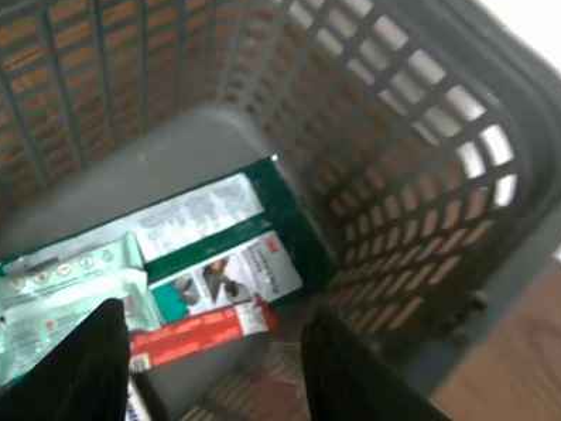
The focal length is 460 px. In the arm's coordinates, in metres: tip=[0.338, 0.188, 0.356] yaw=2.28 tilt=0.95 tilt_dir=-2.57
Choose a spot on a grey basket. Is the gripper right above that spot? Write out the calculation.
Grey basket: pixel (149, 54)
Going straight down, the gripper lands at: (140, 385)
Offset right in the picture ≈ -0.021 m
Offset up in the picture ≈ 0.242 m
Picture right, in the arm's axes = (cos(yaw), sin(yaw)) = (cos(2.28), sin(2.28)) = (-0.651, 0.759)
Picture up, in the arm's axes = (-sin(yaw), cos(yaw)) = (-0.759, -0.651)
Move = offset right × picture right + offset up × picture up = -0.021 × (-0.651, 0.759) + 0.242 × (-0.759, -0.651) = (-0.170, -0.173) m
Goal = tip + move = (0.338, 0.188) + (-0.170, -0.173) = (0.168, 0.015) m
Length of the move = √((-0.170)² + (-0.173)²) = 0.243 m
Lined up (within 0.02 m)? 0.243 ≥ 0.02, so no
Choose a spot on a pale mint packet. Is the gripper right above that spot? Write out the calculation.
Pale mint packet: pixel (36, 305)
Going straight down, the gripper lands at: (140, 385)
Offset right in the picture ≈ -0.089 m
Offset up in the picture ≈ 0.055 m
Picture right, in the arm's axes = (cos(yaw), sin(yaw)) = (cos(2.28), sin(2.28)) = (-0.651, 0.759)
Picture up, in the arm's axes = (-sin(yaw), cos(yaw)) = (-0.759, -0.651)
Move = offset right × picture right + offset up × picture up = -0.089 × (-0.651, 0.759) + 0.055 × (-0.759, -0.651) = (0.016, -0.103) m
Goal = tip + move = (0.338, 0.188) + (0.016, -0.103) = (0.354, 0.085) m
Length of the move = √(0.016² + (-0.103)²) = 0.104 m
Lined up (within 0.02 m)? 0.104 ≥ 0.02, so no
